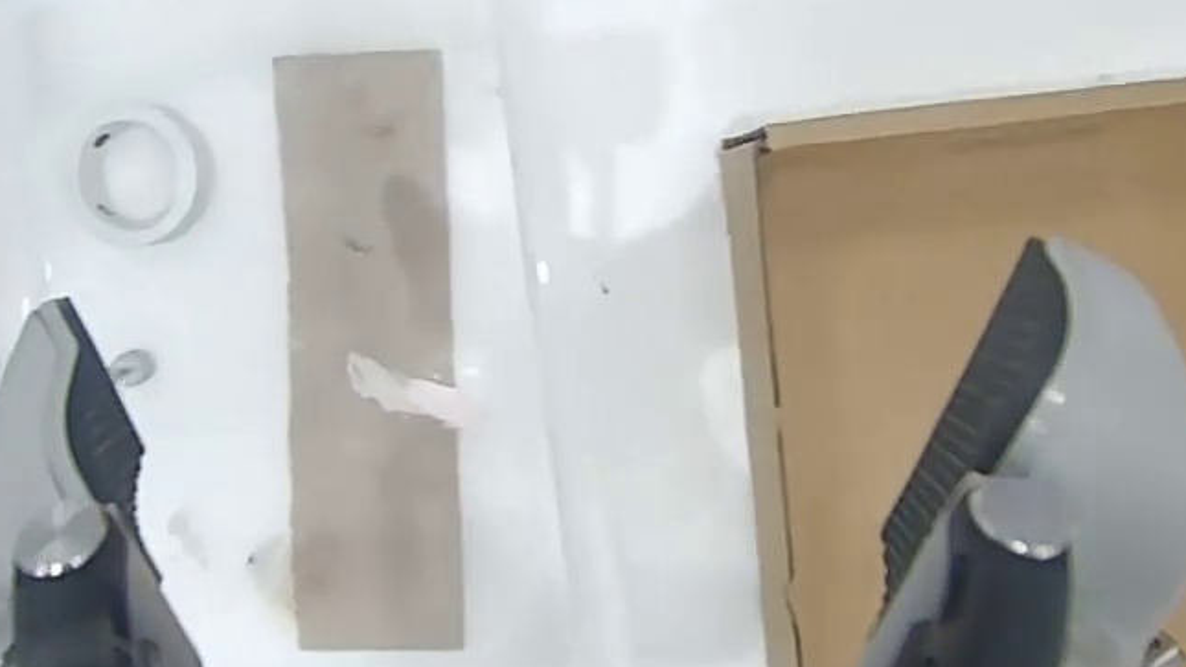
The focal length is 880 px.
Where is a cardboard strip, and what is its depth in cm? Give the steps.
Pixel: (376, 462)
Edge pixels: (358, 54), (381, 647)
Size in pixels = sqrt((381 - 358)^2 + (647 - 54)^2) = 593 px
Real size: about 21.6 cm
Depth = focal length * real size / size in pixels = 880 * 21.6 / 593 = 32.1 cm
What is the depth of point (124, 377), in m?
0.311
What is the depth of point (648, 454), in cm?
31.5
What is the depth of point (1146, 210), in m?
0.299
